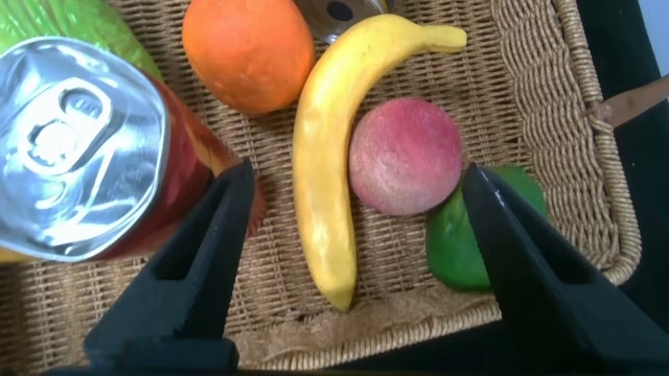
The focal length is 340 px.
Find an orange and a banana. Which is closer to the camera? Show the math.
Orange: pixel (247, 36), depth ≈ 17.0 cm
Banana: pixel (384, 38), depth ≈ 19.1 cm
Compare the depths: 17.0 < 19.1
Answer: orange
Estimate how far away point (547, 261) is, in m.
0.087
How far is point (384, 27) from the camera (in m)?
0.192
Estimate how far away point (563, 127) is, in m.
0.227
